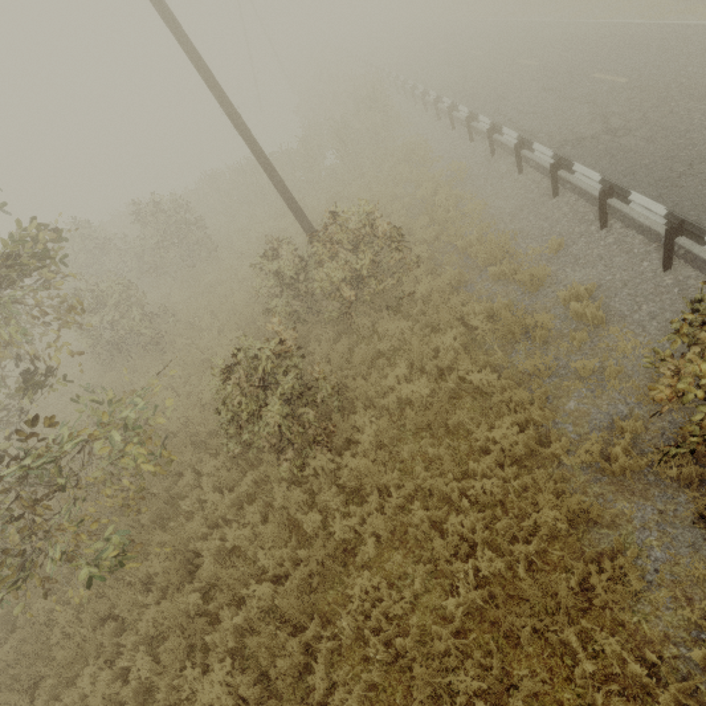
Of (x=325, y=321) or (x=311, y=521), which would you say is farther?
(x=325, y=321)

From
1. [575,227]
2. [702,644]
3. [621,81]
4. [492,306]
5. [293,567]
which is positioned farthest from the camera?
[621,81]

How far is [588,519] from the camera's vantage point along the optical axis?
17.4 feet

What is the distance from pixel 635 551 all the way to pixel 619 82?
14.3 metres

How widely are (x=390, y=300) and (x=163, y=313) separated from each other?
867 centimetres

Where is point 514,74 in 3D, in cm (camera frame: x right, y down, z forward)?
(660, -1131, 1800)

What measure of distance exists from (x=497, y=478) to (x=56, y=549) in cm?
632

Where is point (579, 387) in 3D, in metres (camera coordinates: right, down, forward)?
(3.51, 0.55, 6.55)

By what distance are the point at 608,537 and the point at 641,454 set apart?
4.00ft

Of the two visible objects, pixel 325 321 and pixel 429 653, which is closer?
pixel 429 653

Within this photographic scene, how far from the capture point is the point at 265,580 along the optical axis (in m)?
6.58

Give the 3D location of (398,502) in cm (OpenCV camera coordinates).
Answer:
(70, 235, 649)

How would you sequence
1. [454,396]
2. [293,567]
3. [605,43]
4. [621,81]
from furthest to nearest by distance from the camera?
[605,43] > [621,81] > [454,396] > [293,567]

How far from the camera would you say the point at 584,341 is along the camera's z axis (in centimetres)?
719

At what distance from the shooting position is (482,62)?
21292 millimetres

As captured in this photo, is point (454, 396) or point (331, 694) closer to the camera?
point (331, 694)

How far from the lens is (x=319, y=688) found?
492cm

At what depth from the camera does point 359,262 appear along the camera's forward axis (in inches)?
366

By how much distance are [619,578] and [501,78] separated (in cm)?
1977

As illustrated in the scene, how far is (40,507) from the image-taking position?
6338 millimetres

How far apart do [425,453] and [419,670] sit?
10.7 feet

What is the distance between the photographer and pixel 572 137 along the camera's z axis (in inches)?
479

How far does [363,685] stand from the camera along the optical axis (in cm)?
495
